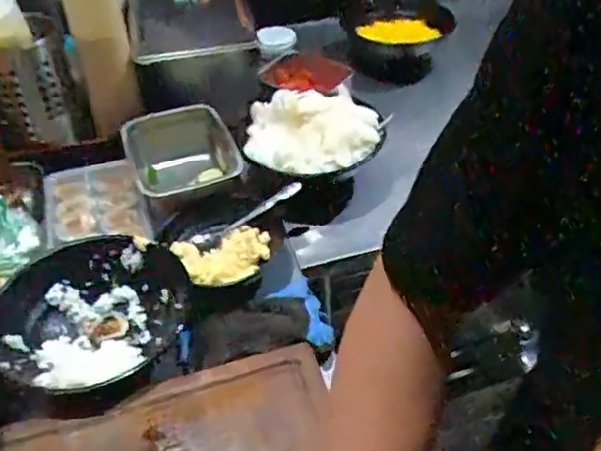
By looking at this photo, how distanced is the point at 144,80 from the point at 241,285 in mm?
367

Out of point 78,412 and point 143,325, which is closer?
point 78,412

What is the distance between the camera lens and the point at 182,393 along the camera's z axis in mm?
576

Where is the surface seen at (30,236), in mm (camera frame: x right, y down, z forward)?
(-333, 14, 785)

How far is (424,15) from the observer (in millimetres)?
1151

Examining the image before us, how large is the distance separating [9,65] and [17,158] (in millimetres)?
129

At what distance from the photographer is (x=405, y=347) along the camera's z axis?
38.6 cm

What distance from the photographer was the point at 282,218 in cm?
77.6

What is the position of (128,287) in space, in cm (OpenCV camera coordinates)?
(-18.9, 6.7, 69.3)

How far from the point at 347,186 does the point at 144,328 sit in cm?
30.3

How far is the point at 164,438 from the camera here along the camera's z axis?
1.789 ft

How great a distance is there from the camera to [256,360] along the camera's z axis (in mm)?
591

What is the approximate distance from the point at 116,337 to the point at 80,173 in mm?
284

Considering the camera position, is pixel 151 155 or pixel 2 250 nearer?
pixel 2 250

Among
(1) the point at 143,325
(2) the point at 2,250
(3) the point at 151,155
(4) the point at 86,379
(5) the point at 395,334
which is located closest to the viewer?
(5) the point at 395,334

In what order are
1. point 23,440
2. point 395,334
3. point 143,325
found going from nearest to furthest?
1. point 395,334
2. point 23,440
3. point 143,325

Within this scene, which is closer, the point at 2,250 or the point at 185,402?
the point at 185,402

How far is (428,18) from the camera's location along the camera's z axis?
1163mm

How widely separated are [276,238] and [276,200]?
4.6 centimetres

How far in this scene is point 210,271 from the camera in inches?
27.41

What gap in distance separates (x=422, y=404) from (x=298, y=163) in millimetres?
440

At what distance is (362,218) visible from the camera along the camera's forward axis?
80.8cm

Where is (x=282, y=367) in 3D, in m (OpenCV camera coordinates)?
(-0.016, 0.132, 0.584)
